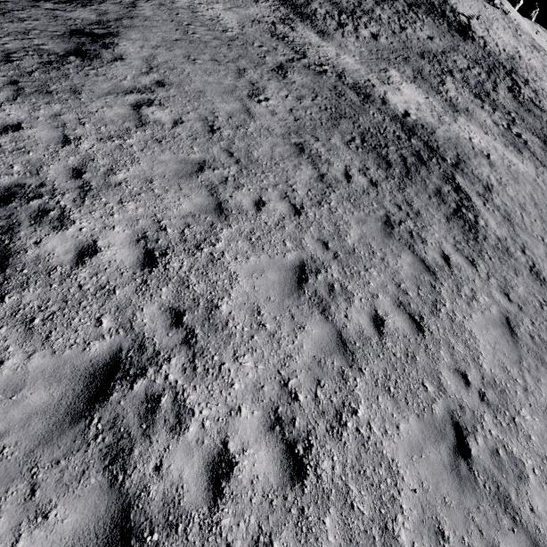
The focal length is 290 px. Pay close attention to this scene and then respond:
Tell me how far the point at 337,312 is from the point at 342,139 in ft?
28.5

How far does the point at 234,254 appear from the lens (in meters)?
6.08

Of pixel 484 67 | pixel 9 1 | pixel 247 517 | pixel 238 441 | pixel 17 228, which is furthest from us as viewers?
pixel 484 67

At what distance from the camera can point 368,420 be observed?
4.68 m

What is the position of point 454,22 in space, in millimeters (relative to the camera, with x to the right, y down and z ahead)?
(20729, -28705, 32739)

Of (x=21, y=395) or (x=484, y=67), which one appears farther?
(x=484, y=67)

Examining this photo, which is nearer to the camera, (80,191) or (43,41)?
(80,191)

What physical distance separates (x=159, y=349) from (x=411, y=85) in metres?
24.3

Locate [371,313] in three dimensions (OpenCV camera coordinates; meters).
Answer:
(2.13, 0.87, 6.26)

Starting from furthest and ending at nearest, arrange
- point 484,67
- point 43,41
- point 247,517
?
1. point 484,67
2. point 43,41
3. point 247,517

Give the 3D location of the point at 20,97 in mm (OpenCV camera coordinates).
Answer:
(-6396, -4454, 7137)

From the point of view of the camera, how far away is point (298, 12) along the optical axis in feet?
72.7

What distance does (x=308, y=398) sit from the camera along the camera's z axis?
4591 mm

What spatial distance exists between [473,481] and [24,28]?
16.9 metres

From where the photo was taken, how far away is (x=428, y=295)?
724 cm

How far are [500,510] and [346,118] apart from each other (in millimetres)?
13758

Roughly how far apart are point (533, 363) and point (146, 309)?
8757 mm

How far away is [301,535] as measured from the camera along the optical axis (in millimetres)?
3479

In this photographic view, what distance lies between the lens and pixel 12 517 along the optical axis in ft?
9.32

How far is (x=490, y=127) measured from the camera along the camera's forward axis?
19.7 m

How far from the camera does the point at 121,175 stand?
6509 millimetres

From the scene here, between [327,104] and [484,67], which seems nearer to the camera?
[327,104]

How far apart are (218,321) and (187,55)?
41.0 feet
